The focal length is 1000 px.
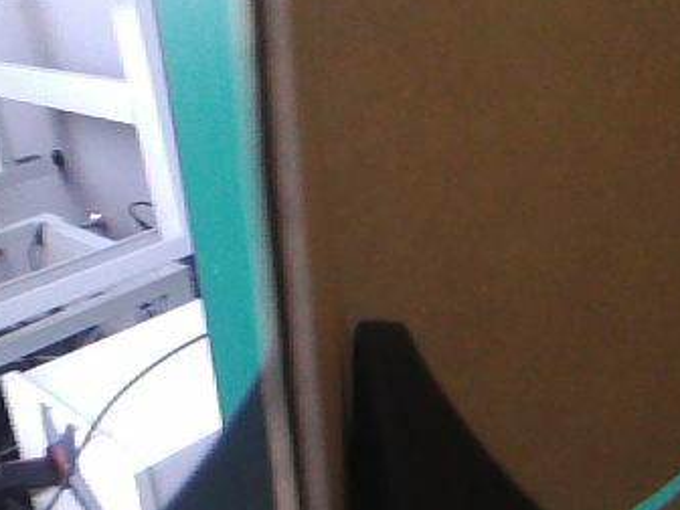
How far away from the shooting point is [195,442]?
1.556m

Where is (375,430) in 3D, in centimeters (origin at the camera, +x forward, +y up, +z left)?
(9.5, -1.6, -0.3)

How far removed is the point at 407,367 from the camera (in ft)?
0.345

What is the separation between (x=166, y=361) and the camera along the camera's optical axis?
5.792 feet

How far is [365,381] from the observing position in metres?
0.104

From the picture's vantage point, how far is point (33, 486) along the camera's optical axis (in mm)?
1741

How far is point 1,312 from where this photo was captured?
6.807ft

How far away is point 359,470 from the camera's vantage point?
10.4cm

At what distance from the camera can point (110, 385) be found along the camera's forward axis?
1.747 metres

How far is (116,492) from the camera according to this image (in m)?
1.603

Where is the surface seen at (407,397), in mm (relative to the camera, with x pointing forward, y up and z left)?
(99, -14, -7)
